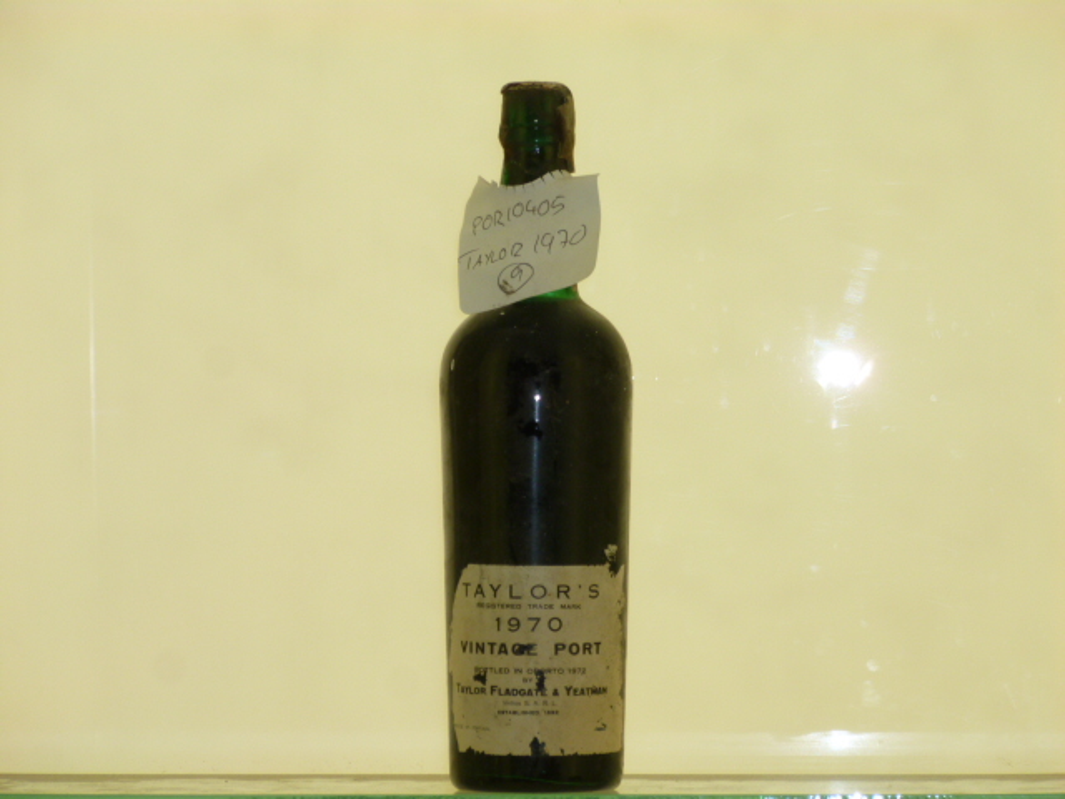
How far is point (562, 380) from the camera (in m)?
2.174
